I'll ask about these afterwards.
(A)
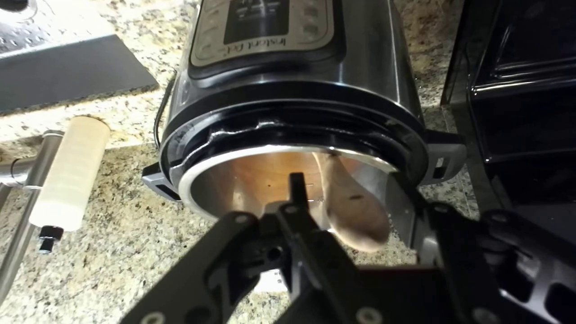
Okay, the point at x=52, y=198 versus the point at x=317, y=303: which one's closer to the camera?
the point at x=317, y=303
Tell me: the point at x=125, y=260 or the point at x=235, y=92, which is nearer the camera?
the point at x=235, y=92
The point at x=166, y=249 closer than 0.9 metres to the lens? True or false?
true
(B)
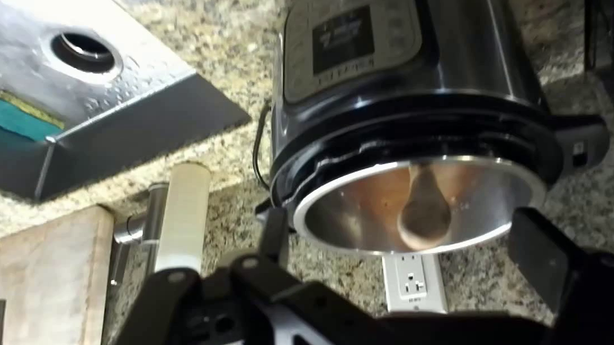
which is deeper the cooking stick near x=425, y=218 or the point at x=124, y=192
the point at x=124, y=192
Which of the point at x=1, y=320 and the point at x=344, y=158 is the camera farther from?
the point at x=1, y=320
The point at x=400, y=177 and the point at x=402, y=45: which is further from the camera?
the point at x=400, y=177
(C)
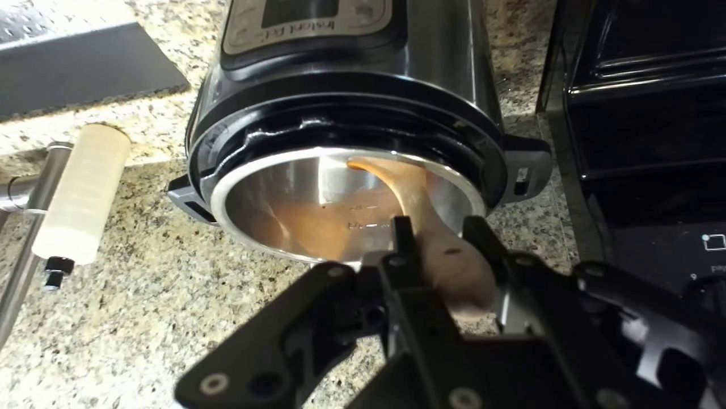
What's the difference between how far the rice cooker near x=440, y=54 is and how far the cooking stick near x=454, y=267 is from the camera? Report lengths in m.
approx. 0.11 metres
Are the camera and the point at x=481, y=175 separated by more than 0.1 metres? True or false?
true
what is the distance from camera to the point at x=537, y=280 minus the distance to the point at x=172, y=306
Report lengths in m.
approx. -0.39 metres
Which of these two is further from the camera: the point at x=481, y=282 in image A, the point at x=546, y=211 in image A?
the point at x=546, y=211 in image A
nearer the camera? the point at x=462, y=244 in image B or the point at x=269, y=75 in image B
the point at x=462, y=244 in image B
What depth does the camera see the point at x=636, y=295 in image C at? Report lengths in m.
approx. 0.11 metres
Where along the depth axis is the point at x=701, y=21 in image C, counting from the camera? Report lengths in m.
approx. 0.33 metres
